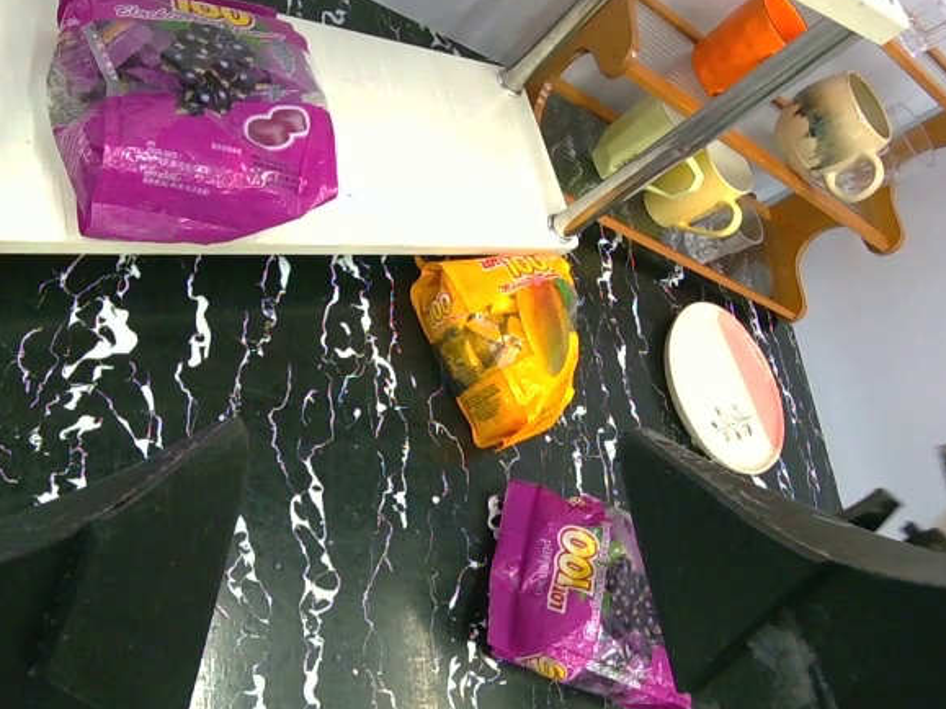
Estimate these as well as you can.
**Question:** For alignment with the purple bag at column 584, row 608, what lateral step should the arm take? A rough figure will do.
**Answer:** Close to 4 inches to the right.

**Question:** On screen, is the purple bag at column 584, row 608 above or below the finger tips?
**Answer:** The purple bag at column 584, row 608 appears below the finger tips in the photo.

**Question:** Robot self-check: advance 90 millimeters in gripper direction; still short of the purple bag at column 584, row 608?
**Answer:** no

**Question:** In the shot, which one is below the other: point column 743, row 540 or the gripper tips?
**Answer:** Point column 743, row 540 appears below the gripper tips in the shot.

